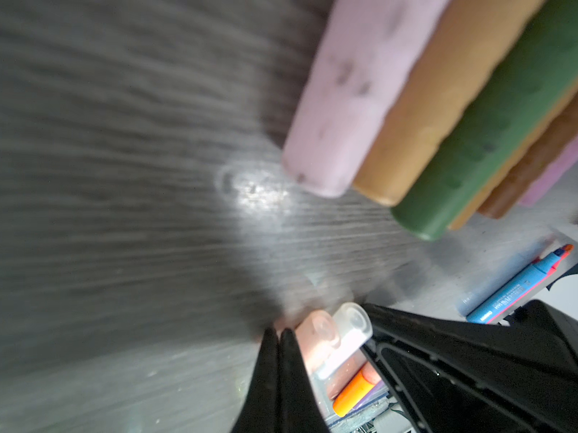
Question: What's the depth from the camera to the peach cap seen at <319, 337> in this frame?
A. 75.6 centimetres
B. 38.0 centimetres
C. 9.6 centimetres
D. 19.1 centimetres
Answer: C

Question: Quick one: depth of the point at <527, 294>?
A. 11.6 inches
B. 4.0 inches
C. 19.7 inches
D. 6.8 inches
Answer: A

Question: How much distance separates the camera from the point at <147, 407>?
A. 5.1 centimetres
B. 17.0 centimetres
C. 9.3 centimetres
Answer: C

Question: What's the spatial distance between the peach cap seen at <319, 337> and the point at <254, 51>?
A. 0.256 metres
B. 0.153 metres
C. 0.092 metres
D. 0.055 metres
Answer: C

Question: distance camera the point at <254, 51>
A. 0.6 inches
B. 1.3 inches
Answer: B

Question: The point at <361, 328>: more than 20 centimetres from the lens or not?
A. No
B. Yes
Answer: A

